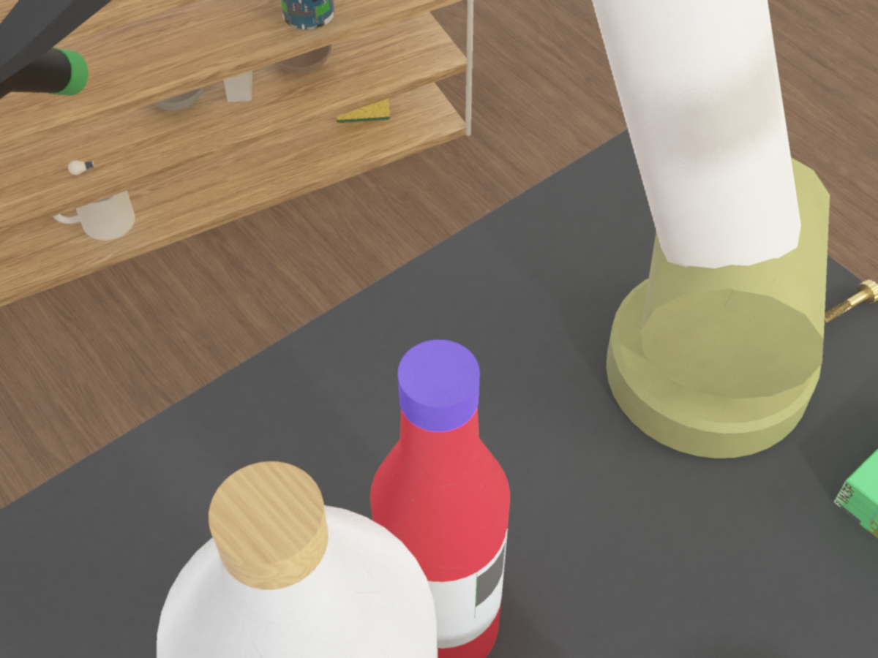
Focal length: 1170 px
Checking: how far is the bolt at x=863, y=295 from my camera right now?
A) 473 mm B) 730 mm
B
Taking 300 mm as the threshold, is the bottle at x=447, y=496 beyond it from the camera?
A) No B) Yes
B
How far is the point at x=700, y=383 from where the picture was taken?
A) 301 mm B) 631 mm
B
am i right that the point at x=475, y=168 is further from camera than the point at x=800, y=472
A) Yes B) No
A
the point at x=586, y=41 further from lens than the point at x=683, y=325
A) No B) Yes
B
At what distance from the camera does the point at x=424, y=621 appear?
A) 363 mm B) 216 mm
A
